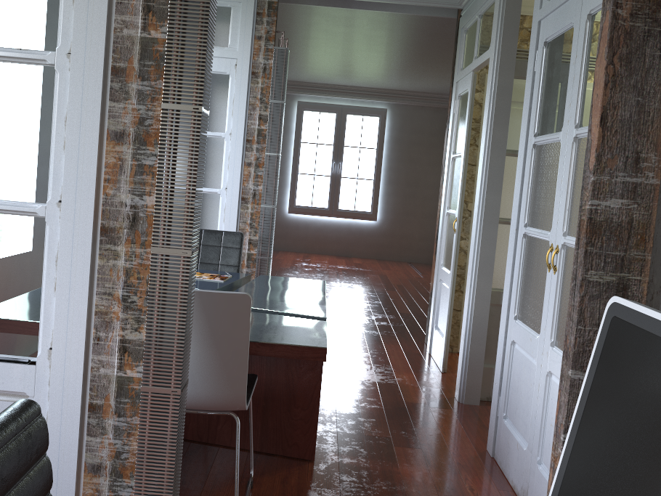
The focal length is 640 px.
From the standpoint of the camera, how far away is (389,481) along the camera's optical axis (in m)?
2.95

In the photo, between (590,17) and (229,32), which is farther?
(229,32)

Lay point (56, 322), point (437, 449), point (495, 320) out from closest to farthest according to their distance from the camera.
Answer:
1. point (56, 322)
2. point (437, 449)
3. point (495, 320)

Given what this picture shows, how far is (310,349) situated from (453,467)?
43.5 inches

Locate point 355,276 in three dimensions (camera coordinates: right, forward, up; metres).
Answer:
(0.36, 9.22, -0.40)

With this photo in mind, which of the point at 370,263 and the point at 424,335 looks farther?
the point at 370,263

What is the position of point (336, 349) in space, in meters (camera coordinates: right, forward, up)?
(0.05, 5.13, -0.80)

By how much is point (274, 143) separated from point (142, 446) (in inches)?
129

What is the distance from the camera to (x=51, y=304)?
1838 mm

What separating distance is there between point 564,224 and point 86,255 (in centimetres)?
183

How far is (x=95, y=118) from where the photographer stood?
1.77 meters

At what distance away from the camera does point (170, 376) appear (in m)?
1.82

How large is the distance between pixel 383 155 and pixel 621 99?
9791mm

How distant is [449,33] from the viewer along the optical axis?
6.79 m

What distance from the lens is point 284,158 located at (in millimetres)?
11376

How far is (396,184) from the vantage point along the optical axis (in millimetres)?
11446

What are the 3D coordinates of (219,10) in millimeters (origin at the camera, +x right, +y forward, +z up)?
(-902, 5103, 1921)

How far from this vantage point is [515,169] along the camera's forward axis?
407 cm

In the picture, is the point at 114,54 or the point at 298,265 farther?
the point at 298,265

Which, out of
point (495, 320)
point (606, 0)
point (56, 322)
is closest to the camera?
point (606, 0)

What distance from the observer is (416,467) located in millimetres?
3125

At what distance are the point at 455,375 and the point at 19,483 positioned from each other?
424 centimetres

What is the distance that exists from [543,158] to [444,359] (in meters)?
2.17
